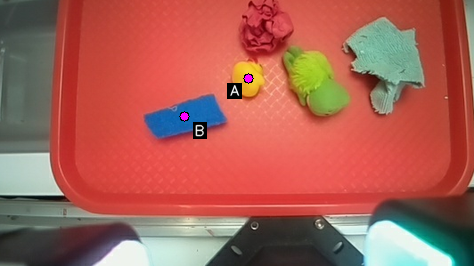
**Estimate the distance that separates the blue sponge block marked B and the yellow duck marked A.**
~7.0 cm.

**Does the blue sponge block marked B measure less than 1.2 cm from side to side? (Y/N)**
N.

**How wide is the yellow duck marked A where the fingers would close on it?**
~3.1 cm.

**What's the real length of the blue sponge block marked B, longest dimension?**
~7.2 cm.

